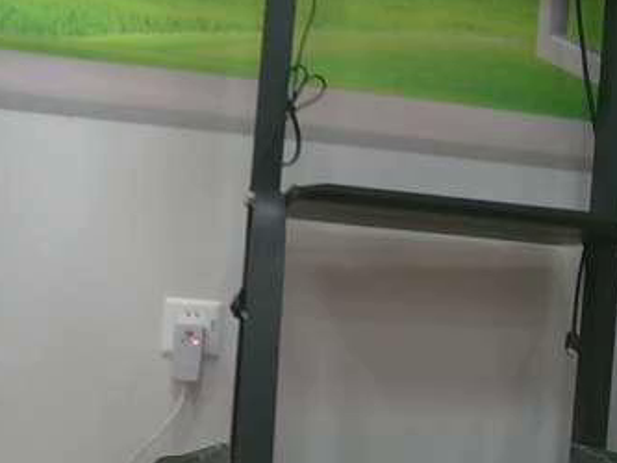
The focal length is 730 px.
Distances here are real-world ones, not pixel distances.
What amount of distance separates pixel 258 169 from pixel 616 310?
22.00 inches

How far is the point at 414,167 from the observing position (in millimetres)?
1140

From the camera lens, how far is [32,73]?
1.08 m

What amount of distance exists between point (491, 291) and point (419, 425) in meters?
0.24

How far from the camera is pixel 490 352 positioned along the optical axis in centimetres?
114.2

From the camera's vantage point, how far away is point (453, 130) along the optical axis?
1150 millimetres

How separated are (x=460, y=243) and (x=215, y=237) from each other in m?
0.38

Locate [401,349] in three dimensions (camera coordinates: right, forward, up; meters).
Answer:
(0.147, 1.126, -0.186)

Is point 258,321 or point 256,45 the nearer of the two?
point 258,321

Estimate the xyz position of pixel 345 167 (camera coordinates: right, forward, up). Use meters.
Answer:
(0.059, 1.129, 0.097)

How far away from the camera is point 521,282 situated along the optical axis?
1153mm

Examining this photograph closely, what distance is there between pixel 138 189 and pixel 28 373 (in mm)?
309

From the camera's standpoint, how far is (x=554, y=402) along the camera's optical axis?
114.9cm

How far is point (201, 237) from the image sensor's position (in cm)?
109.8

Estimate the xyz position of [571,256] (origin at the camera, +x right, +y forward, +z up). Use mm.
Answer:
(434, 1163, -41)

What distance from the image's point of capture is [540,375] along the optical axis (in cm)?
114.9

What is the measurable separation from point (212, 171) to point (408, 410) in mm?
479

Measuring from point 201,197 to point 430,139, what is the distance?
1.203 feet

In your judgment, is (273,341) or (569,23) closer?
(273,341)

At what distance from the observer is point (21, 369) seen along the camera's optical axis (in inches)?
41.81
